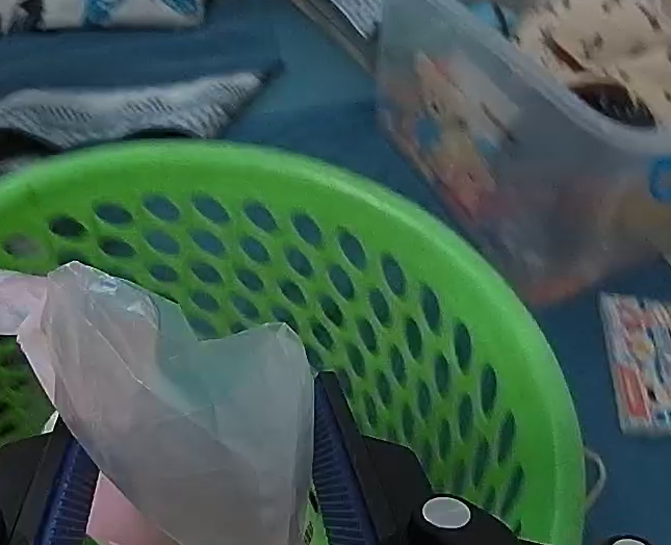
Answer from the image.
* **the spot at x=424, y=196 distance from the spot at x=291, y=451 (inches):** 26.6
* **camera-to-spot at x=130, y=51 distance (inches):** 36.0
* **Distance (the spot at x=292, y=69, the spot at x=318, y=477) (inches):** 35.1
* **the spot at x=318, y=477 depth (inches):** 4.0
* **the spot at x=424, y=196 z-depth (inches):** 29.6
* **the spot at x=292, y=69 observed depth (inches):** 36.4
